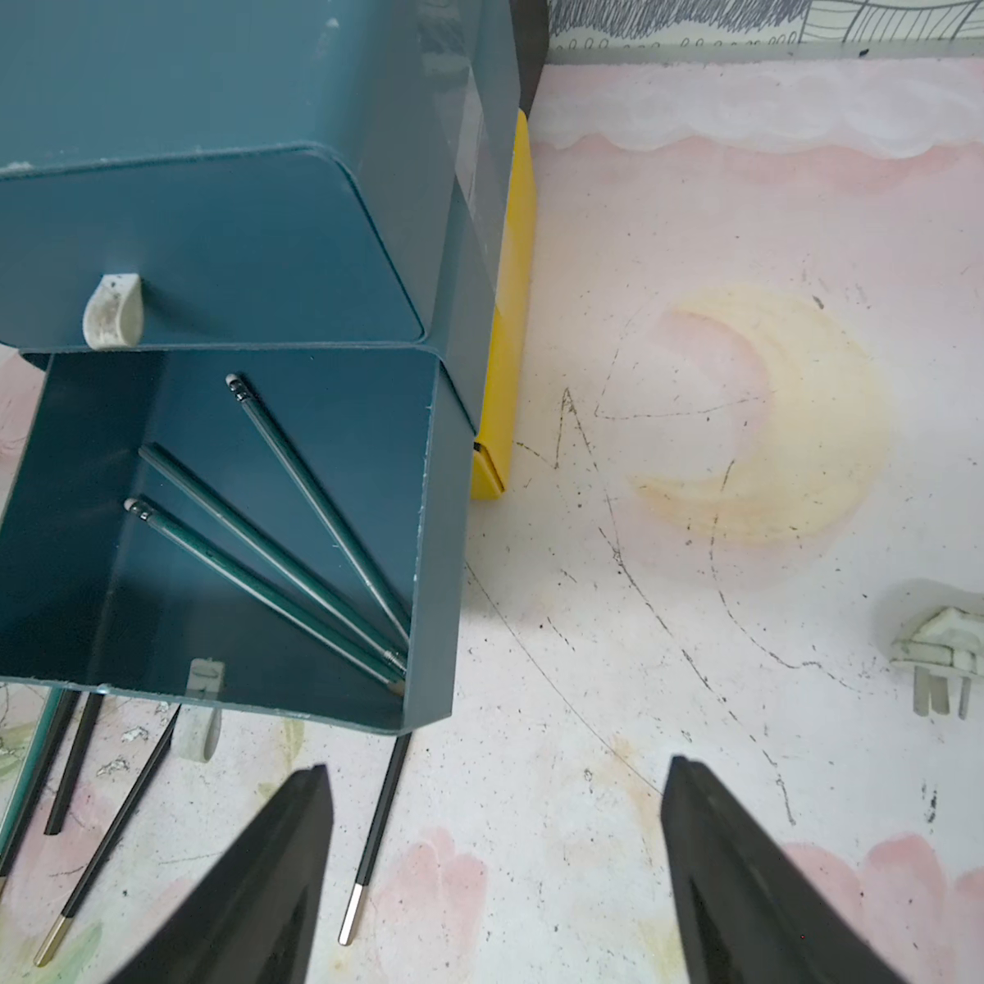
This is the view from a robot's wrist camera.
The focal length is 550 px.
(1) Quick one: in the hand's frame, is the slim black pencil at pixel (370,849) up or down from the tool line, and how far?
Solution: It's 0.191 m down.
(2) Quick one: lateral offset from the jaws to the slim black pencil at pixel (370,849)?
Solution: 0.062 m to the left, approximately.
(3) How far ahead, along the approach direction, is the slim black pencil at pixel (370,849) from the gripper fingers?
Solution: Close to 0.108 m.
